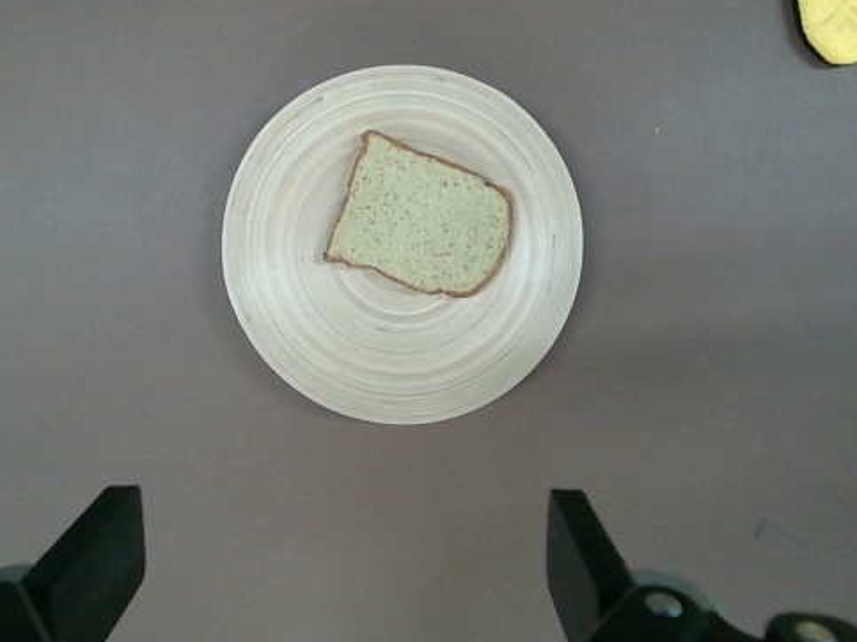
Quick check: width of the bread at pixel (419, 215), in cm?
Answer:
14 cm.
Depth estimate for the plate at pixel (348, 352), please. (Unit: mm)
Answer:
602 mm.
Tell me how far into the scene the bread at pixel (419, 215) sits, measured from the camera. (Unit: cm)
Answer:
58 cm.
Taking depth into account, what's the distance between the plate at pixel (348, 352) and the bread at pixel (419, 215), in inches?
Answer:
5 in.
